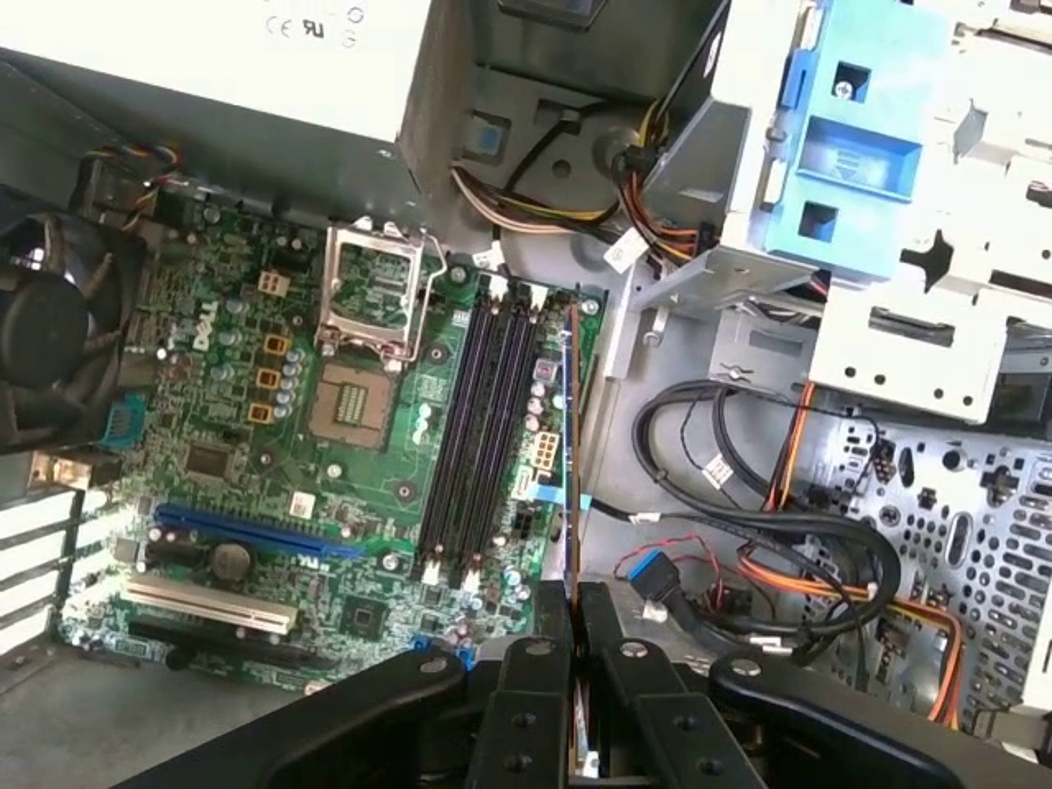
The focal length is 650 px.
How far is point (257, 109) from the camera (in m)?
0.199
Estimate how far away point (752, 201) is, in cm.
20.1
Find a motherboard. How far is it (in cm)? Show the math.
Position in the image: (337, 444)
Edges: (286, 688), (384, 230)
Span in pixels = √((384 - 286)² + (688 - 230)²) = 468 px
Actual span ≈ 24.9 cm
Depth = focal length × actual span / span in pixels = 650 × 24.9 / 468 = 34.6 cm
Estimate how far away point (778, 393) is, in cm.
30.9
